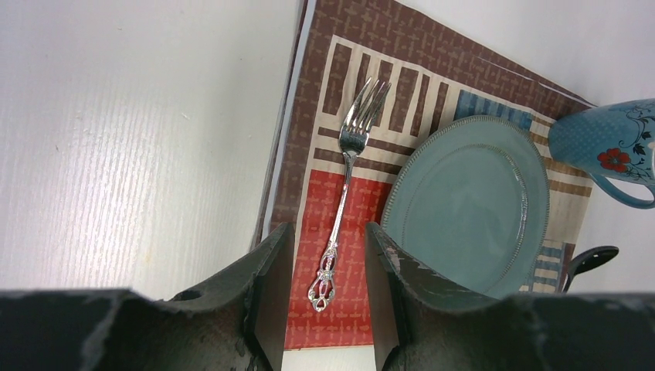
Comparing how far the spot at 551,216 and the spot at 202,198 are from the camera, the farther is the spot at 551,216.
A straight line from the spot at 510,66 to the spot at 551,216 would be 0.195m long.
The camera sees the spot at 473,18 at a depth of 0.315m.
A straight line from the spot at 473,18 to the spot at 4,153 would be 0.376m long.
The spot at 510,66 sits 0.341m from the camera.
From the viewpoint of this photo, the spot at 4,153 is 0.197m away.
Along the camera's viewing axis, the spot at 259,137 is 0.256m out.
Measured point to point, the spot at 202,198 and the spot at 259,137 are 0.061m apart.
